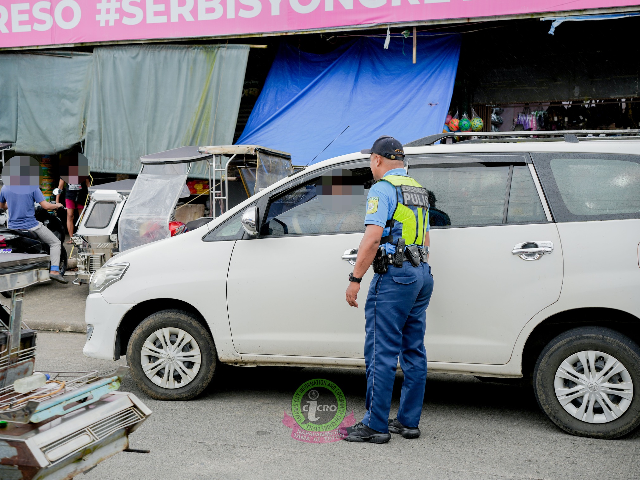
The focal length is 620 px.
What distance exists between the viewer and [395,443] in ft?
13.2

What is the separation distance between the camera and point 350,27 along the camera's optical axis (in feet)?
32.5

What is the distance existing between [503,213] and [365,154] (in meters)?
1.04

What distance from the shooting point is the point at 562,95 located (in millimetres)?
10679

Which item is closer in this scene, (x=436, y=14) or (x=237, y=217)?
(x=237, y=217)

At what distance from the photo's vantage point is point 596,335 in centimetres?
399

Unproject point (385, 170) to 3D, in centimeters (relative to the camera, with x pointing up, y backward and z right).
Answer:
(45, -402, 43)

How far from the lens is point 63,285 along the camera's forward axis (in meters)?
9.45

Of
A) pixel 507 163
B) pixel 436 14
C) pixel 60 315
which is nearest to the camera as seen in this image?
pixel 507 163

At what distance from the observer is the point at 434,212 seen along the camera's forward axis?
14.4ft

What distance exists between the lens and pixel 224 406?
4764 millimetres

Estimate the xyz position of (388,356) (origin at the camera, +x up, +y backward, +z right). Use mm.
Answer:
(-731, -3919, 430)

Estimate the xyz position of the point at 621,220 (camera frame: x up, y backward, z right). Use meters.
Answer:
(0.12, -4.00, 1.93)

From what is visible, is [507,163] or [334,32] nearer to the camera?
[507,163]

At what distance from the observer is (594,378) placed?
13.1ft

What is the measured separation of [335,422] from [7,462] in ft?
7.78

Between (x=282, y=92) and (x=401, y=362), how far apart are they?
7598 millimetres

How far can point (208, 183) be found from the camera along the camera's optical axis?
10473 millimetres

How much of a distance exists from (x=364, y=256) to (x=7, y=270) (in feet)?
6.38

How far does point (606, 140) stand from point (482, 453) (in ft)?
7.68

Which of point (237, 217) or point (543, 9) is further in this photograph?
point (543, 9)

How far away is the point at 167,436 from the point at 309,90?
7.59 metres

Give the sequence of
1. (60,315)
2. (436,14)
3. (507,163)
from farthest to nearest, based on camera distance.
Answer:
(436,14), (60,315), (507,163)
